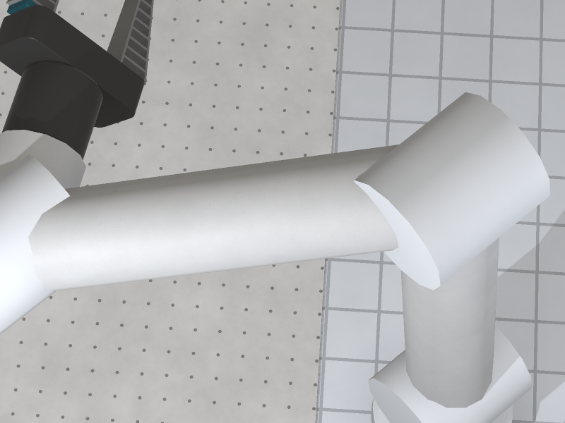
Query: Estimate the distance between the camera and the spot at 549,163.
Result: Depth: 1.68 metres.
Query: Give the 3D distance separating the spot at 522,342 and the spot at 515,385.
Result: That's roughly 0.14 metres.
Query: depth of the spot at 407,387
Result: About 1.47 metres from the camera.
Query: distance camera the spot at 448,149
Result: Depth: 1.20 metres.
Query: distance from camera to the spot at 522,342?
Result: 1.63 metres or so.
